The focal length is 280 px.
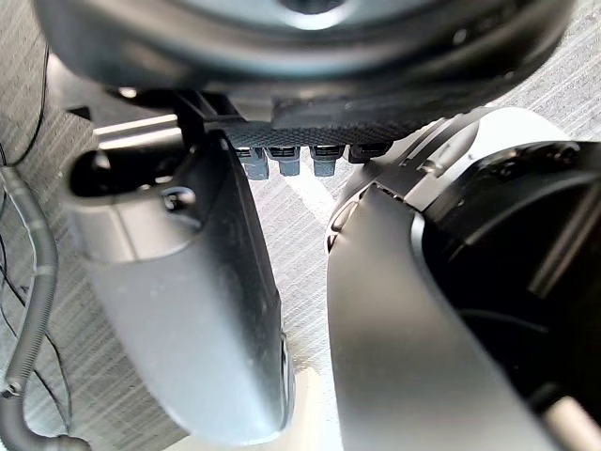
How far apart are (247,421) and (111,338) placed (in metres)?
0.98

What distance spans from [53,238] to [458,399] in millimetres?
905

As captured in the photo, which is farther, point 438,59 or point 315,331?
point 315,331

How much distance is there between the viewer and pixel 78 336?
2.779ft

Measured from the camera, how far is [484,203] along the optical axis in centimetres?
13.5

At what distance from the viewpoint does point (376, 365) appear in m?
0.07

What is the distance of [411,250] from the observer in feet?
0.27

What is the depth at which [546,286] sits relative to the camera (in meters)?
0.07

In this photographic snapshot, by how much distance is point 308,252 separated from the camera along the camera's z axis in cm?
68.0

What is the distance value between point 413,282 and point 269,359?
4.0cm

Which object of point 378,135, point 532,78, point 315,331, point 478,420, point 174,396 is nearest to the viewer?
point 478,420

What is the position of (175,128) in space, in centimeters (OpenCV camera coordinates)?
(-2.4, -1.9, 5.3)

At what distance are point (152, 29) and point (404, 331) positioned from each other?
71mm

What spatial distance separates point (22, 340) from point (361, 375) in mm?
739

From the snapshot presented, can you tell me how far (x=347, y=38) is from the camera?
46 millimetres

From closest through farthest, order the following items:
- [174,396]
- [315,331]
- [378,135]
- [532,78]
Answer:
[174,396]
[378,135]
[532,78]
[315,331]

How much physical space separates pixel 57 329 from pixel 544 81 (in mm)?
1340

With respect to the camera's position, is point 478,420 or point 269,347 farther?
point 269,347

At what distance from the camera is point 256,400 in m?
0.07

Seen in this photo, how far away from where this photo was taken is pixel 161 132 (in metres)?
0.05

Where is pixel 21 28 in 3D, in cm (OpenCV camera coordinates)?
(-59.2, -42.1, 57.8)

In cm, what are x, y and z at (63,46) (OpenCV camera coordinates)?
(-3.7, -2.8, 4.3)

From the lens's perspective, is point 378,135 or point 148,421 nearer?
point 378,135
